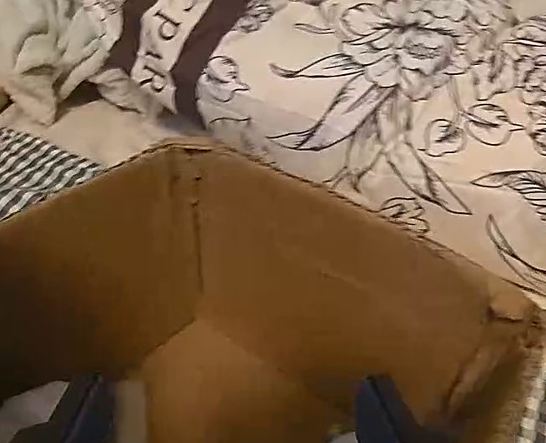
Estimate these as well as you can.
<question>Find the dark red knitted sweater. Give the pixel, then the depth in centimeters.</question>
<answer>dark red knitted sweater not visible</answer>
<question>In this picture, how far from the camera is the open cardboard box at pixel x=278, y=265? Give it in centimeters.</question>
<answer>29.5 centimetres</answer>
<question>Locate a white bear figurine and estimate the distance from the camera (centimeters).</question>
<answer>not in this picture</answer>
